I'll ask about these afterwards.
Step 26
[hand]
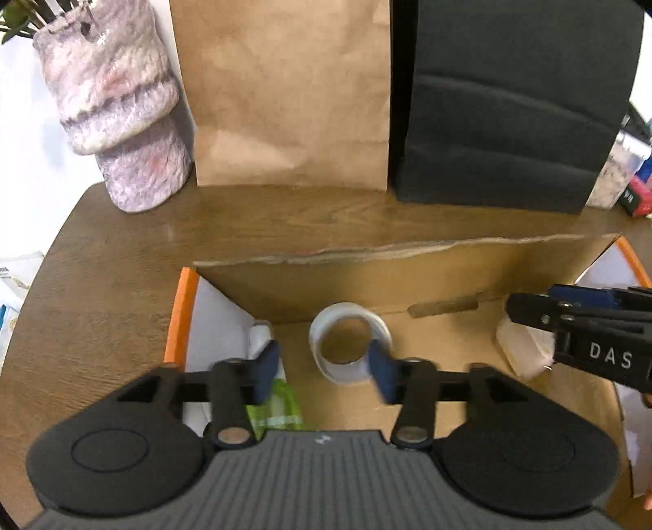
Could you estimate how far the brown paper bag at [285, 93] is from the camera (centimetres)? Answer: Depth: 23.8 cm.
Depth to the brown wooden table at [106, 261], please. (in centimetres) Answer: Close to 25.5 cm.
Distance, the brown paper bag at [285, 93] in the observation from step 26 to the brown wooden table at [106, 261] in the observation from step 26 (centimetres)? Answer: About 24.1 cm.
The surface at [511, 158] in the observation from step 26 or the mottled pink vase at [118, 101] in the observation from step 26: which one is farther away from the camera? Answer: I think the surface at [511, 158] in the observation from step 26.
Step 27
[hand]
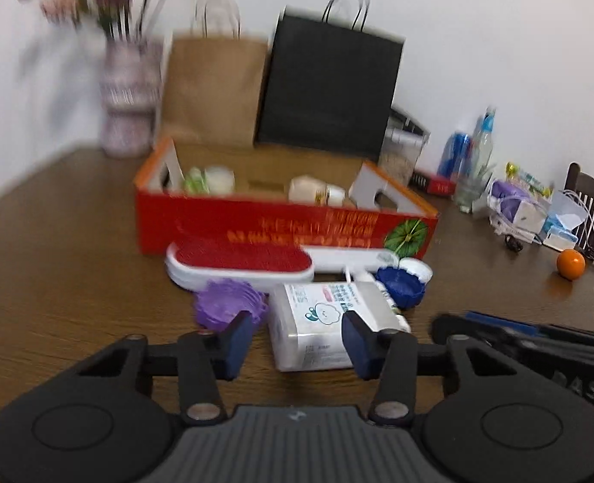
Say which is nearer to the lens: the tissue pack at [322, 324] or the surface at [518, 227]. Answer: That's the tissue pack at [322, 324].
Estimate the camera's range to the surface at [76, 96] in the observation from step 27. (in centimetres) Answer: Looks like 57.3 cm.
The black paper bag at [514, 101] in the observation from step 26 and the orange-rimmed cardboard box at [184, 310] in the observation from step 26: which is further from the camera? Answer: It's the black paper bag.
